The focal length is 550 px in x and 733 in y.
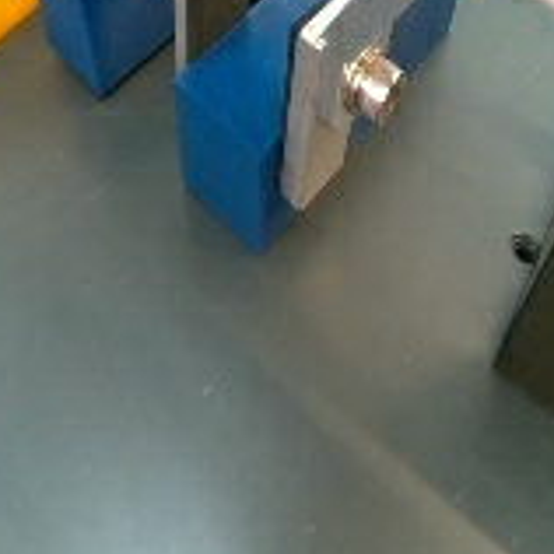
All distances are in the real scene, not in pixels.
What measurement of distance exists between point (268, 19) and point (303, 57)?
0.154 ft

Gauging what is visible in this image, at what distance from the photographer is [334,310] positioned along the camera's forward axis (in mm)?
144

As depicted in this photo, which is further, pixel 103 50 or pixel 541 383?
pixel 103 50

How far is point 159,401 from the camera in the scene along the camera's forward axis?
5.17 inches

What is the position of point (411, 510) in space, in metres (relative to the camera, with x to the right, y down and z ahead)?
(0.028, 0.037, 0.123)

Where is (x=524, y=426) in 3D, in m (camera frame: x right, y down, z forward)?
(0.056, 0.025, 0.132)

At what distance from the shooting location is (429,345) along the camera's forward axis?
14.1 centimetres

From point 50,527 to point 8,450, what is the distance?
18 millimetres

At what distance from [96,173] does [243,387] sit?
7.0cm

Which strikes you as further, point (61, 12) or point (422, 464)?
point (61, 12)

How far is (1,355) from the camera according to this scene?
0.135 meters

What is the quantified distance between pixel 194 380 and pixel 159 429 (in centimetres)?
1.2

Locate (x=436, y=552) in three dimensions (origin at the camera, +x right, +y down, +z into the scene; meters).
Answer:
(0.033, 0.043, 0.120)

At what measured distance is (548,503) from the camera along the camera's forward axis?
0.411ft

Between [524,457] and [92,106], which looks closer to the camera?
[524,457]

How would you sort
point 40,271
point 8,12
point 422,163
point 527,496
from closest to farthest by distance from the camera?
point 527,496 → point 40,271 → point 422,163 → point 8,12

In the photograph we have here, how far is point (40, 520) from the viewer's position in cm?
11.8

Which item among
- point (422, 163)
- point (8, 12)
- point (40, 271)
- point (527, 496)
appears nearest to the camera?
point (527, 496)

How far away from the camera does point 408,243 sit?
0.154 meters

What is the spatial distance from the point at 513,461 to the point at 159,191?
0.344 feet

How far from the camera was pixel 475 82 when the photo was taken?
0.184 metres

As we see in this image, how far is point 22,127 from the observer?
0.559 ft
